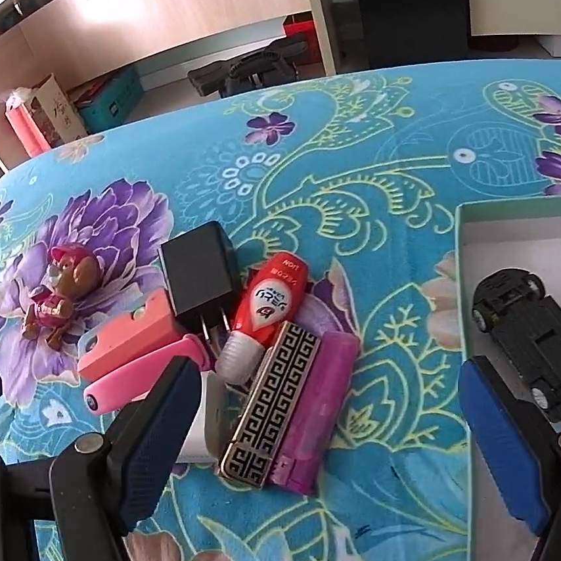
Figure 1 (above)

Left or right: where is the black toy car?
right
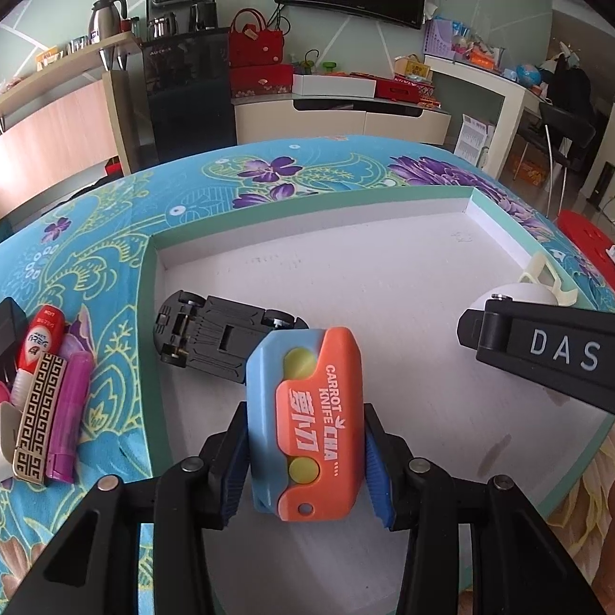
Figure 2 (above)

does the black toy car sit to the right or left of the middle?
left
